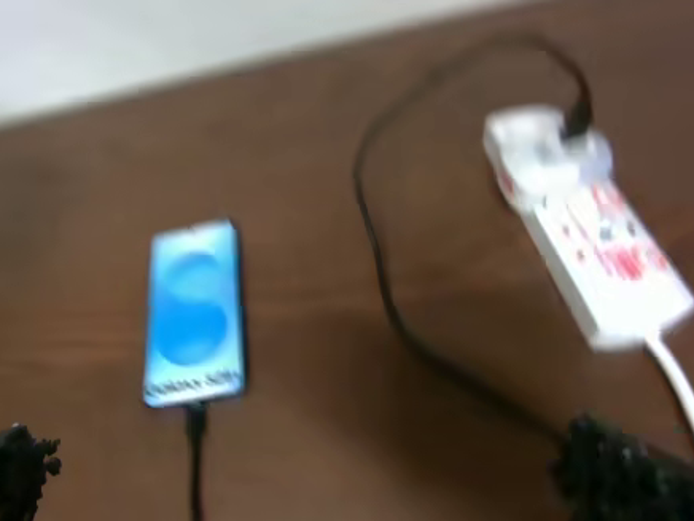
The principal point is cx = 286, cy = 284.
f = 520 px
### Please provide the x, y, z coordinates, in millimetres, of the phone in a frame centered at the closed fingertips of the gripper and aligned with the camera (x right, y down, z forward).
(-68, 3, 283)

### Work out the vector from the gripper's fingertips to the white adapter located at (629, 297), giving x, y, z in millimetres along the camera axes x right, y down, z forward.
(211, -27, 220)

